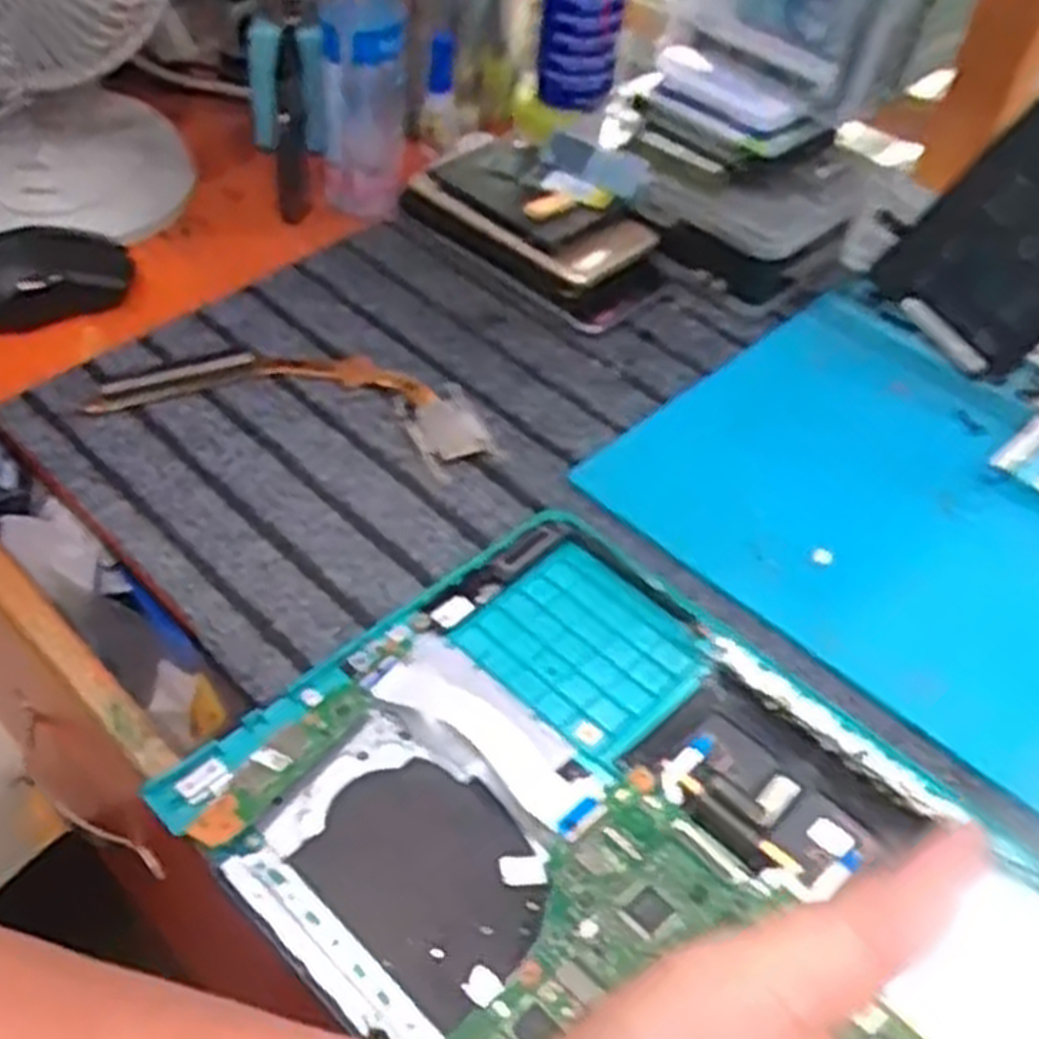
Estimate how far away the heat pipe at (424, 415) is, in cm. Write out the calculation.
Opposite edges: (101, 384), (495, 442)
Physical size ≈ 20.6 cm
Apparent size = √((495 − 101)² + (442 − 384)²) = 398 px
Focal length ≈ 1130 px
Depth = focal length × physical size / apparent size = 1130 × 20.6 / 398 = 58.5 cm
